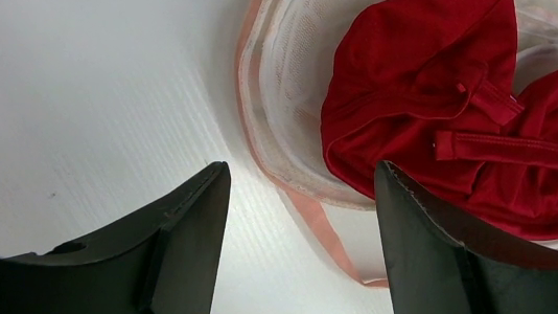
Q: Straight-line distance from the fingertips of the gripper to the bra @ (421,98): at most 2 in? Yes or no?
A: No.
Q: The camera is staying still. Which way should the red strap @ (454,144) move so it's centred from side to side in the photo?
A: Left.
